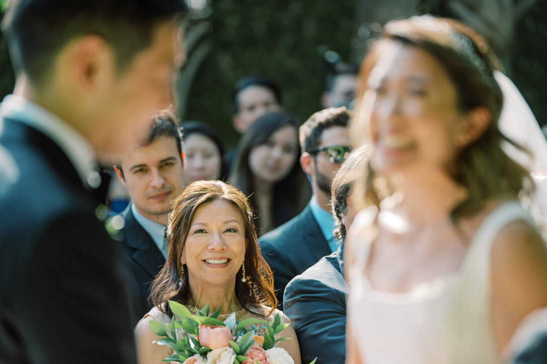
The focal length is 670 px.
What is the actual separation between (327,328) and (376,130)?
5.76 feet

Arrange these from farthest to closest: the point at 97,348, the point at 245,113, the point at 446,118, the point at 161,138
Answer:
the point at 245,113 → the point at 161,138 → the point at 446,118 → the point at 97,348

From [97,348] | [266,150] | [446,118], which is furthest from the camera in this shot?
[266,150]

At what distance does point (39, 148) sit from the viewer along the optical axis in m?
1.65

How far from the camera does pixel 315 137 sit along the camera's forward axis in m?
5.27

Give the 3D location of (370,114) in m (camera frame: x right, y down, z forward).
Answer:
(0.29, -0.20, 2.04)

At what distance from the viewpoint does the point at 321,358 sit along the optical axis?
3503 millimetres

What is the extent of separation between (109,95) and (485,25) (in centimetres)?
762

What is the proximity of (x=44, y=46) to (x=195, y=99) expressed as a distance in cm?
795

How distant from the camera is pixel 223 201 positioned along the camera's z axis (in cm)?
398

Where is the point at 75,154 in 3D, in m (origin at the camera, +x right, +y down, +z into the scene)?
(-0.50, -0.07, 1.69)

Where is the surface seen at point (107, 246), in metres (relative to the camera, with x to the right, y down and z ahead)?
(-0.39, 0.15, 1.60)

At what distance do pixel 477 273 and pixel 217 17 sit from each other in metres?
8.04

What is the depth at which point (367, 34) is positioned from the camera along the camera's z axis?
822 cm

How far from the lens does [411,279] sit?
204cm

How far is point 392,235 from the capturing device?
86.2 inches

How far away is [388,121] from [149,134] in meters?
3.03

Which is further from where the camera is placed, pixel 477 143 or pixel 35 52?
pixel 477 143

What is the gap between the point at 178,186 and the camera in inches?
190

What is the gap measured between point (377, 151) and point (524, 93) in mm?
8372

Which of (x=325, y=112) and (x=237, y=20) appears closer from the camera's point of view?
(x=325, y=112)

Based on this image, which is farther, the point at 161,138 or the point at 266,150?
the point at 266,150

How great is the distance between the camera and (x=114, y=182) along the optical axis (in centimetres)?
781
